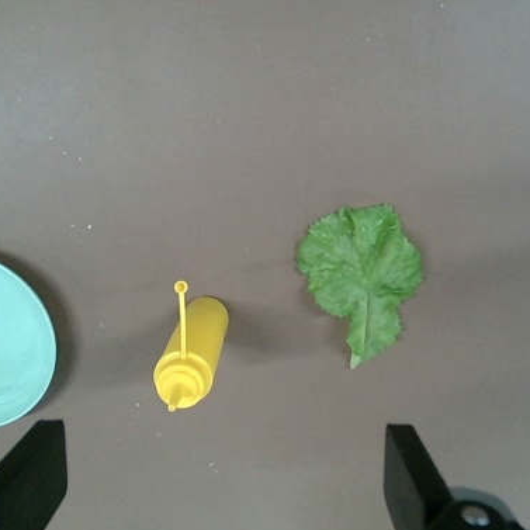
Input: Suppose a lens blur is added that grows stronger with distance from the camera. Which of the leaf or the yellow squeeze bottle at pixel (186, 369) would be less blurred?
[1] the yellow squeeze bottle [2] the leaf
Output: 1
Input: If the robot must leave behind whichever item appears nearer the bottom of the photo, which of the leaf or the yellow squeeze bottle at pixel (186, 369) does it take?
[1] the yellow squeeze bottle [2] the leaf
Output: 2
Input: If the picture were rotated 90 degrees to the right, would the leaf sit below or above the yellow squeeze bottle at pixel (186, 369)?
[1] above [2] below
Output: 2
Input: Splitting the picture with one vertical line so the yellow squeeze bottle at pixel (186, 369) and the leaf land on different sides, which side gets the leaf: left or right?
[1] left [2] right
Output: 2
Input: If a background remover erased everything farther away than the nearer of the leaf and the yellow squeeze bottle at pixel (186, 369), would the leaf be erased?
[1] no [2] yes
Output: 2
